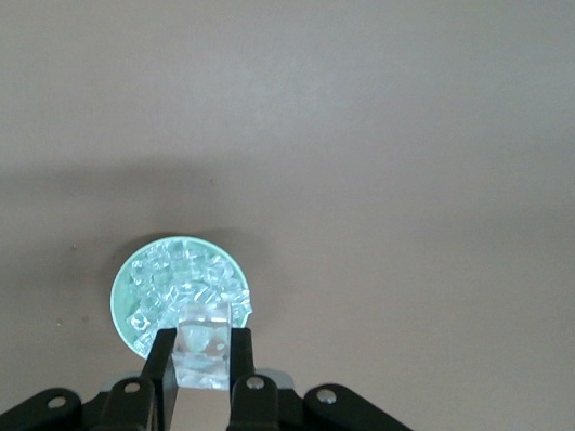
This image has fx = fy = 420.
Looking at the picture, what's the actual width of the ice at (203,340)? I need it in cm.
Close to 1.9 cm.
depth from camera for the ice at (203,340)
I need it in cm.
I'd estimate 14.9 cm.
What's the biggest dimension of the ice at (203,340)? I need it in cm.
I'd put the ice at (203,340) at 3.1 cm.
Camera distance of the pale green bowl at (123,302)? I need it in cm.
The depth is 40.8 cm.
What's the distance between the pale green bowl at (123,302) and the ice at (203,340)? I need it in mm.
280 mm or so.
